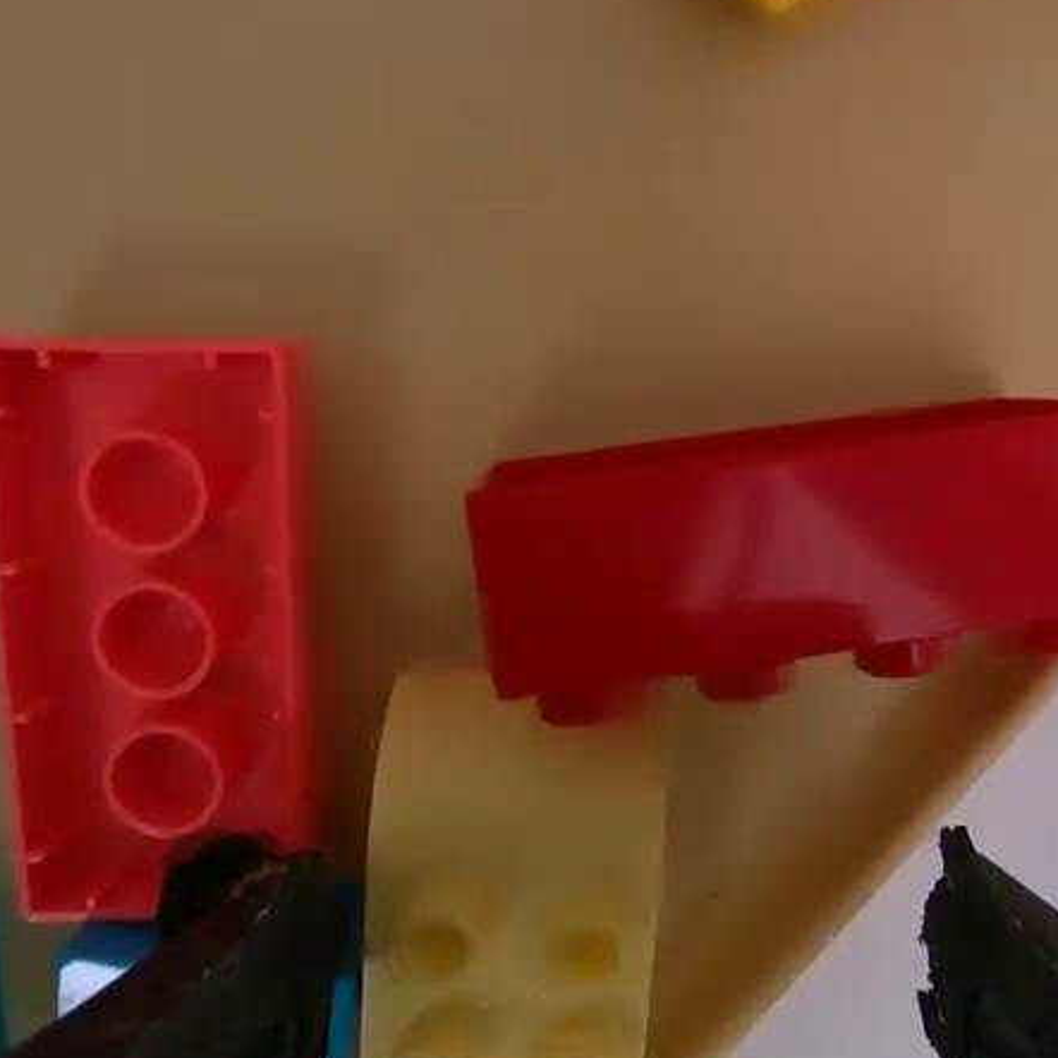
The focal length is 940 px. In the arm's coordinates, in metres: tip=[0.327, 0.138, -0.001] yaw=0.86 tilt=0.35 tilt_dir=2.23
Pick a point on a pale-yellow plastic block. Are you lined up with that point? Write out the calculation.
Pale-yellow plastic block: pixel (515, 855)
Where the gripper would land: (625, 884)
Offset right in the image ~ -0.011 m
Offset up in the image ~ 0.004 m
Image right, in the arm's axes = (cos(yaw), sin(yaw)) = (cos(0.86), sin(0.86)) = (0.652, 0.758)
Image up, in the arm's axes = (-sin(yaw), cos(yaw)) = (-0.758, 0.652)
Move = offset right * image right + offset up * image up = -0.011 * (0.652, 0.758) + 0.004 * (-0.758, 0.652) = (-0.010, -0.006) m
Target = tip + move = (0.327, 0.138) + (-0.010, -0.006) = (0.317, 0.132) m
Distance to move = sqrt((-0.010)**2 + (-0.006)**2) = 0.012 m
Lined up (within 0.02 m)? 0.012 < 0.02, so yes
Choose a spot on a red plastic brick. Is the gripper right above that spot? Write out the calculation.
Red plastic brick: pixel (829, 537)
Where the gripper would land: (625, 884)
Offset right in the image ~ 0.019 m
Offset up in the image ~ 0.038 m
Image right, in the arm's axes = (cos(yaw), sin(yaw)) = (cos(0.86), sin(0.86)) = (0.652, 0.758)
Image up, in the arm's axes = (-sin(yaw), cos(yaw)) = (-0.758, 0.652)
Move = offset right * image right + offset up * image up = 0.019 * (0.652, 0.758) + 0.038 * (-0.758, 0.652) = (-0.016, 0.039) m
Target = tip + move = (0.327, 0.138) + (-0.016, 0.039) = (0.311, 0.177) m
Distance to move = sqrt((-0.016)**2 + 0.039**2) = 0.042 m
Lined up (within 0.02 m)? 0.042 >= 0.02, so no
